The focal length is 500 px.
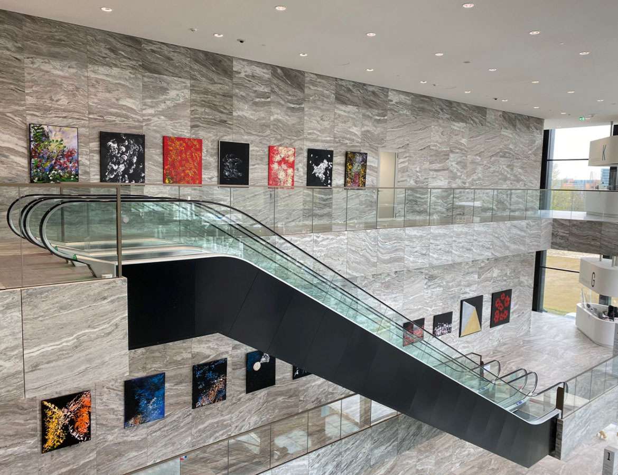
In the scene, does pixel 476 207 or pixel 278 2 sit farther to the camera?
pixel 476 207

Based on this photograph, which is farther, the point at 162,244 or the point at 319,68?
the point at 319,68

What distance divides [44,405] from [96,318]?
19.7 feet

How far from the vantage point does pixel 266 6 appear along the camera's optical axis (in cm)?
895

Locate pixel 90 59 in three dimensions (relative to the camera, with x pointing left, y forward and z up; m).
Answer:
(4.54, 10.44, 3.71)

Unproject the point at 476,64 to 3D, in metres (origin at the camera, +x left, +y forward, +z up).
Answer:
(-4.34, 12.98, 4.47)

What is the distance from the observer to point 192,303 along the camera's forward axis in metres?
6.84

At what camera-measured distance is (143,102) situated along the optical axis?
1134 cm

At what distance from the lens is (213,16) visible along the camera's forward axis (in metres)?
9.59

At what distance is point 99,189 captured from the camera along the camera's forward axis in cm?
585

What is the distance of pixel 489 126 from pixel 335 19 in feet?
42.7

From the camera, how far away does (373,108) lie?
16250 mm

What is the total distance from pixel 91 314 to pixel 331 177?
10.6 m

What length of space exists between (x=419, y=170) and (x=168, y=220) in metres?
12.7

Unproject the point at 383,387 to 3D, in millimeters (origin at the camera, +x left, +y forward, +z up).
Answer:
(-1479, 9930, -2973)

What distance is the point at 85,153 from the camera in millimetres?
10602

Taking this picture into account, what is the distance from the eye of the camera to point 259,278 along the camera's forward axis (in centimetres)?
768

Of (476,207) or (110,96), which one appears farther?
(476,207)

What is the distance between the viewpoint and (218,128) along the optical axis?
1262 cm

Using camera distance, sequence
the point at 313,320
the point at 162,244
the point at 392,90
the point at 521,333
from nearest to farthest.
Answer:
the point at 162,244
the point at 313,320
the point at 392,90
the point at 521,333

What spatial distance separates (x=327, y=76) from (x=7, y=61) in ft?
27.4

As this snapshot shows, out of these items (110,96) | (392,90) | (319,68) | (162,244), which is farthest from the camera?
(392,90)

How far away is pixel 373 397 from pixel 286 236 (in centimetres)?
415
